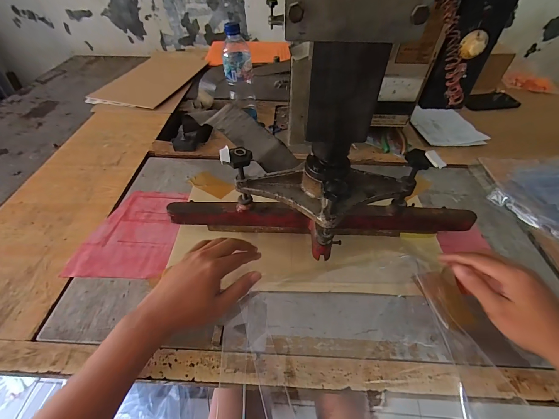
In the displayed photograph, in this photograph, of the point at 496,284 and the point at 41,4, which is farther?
the point at 41,4

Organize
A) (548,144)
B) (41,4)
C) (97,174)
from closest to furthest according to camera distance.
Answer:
(97,174), (548,144), (41,4)

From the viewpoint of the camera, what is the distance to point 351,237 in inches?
18.94

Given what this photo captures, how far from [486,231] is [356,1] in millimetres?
456

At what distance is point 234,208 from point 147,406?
0.900m

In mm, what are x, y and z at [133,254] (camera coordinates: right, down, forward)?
(-241, 74, 446)

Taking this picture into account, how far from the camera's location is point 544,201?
19.83 inches

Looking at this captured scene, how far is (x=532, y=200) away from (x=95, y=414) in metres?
0.748

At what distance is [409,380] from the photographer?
1.079 ft

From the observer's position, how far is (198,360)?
1.126 ft

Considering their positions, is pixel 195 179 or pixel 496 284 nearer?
pixel 496 284

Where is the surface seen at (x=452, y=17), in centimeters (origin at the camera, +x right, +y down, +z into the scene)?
(27.7, -30.7, 43.2)

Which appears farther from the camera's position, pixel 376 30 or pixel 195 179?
pixel 195 179

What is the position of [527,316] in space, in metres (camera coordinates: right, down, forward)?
(0.274, 0.118, 0.298)

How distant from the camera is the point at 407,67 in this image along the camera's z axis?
0.507 meters

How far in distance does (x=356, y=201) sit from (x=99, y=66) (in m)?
1.200

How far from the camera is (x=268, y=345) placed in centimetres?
35.2

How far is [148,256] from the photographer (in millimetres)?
445

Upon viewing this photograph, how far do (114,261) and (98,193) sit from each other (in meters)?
0.190

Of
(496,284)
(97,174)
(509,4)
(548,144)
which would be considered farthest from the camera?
(548,144)

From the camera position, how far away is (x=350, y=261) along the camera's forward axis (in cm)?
43.4

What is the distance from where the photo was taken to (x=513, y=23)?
1.356 metres

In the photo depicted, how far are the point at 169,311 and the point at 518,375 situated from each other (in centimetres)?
43.0
